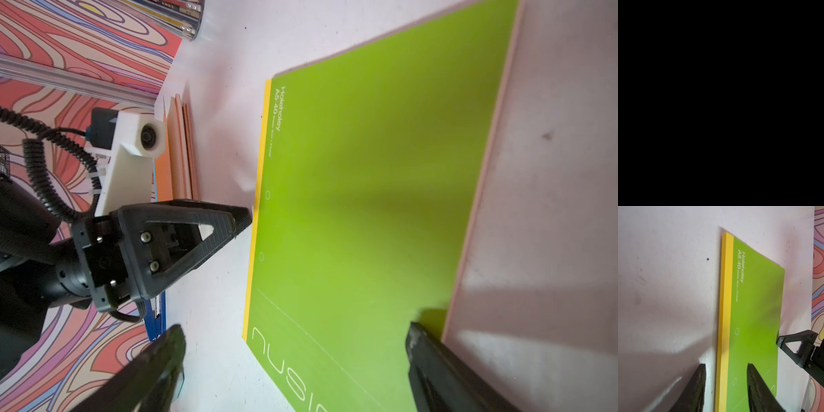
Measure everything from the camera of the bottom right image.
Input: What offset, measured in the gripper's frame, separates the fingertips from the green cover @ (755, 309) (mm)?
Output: The green cover @ (755, 309) is 37 millimeters right, 16 millimeters up and 65 millimeters forward.
